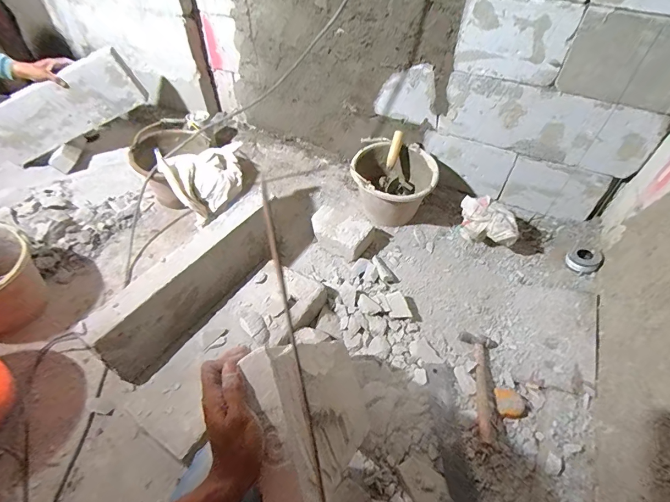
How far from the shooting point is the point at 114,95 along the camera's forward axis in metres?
1.372

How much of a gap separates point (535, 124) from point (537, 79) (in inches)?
5.03

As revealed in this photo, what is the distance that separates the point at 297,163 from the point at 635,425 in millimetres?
1283

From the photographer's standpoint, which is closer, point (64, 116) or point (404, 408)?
point (404, 408)

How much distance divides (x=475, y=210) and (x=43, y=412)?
1.285 meters

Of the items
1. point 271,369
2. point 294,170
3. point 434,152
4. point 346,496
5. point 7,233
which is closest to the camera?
point 271,369

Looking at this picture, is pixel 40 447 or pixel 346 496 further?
pixel 40 447

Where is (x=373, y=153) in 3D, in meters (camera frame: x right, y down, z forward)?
(0.133, -0.336, 1.244)

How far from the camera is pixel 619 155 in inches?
40.88

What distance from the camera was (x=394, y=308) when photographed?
103.5 centimetres

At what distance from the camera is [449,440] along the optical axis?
808 mm

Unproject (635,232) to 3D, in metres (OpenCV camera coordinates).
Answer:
(0.781, -0.048, 0.939)

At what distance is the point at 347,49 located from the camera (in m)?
1.189

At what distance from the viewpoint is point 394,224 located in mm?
1268

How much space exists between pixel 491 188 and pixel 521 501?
0.929 m

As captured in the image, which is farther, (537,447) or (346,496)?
(537,447)

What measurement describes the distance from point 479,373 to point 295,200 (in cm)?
84.0

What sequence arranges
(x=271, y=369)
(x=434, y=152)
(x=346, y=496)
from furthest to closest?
(x=434, y=152) → (x=346, y=496) → (x=271, y=369)

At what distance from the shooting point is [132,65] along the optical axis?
1.593 m

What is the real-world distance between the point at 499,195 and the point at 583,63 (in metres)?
0.457

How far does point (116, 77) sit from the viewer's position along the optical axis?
52.70 inches

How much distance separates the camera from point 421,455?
0.788 meters

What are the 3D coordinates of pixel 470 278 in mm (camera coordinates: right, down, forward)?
(425, 86, 1137)
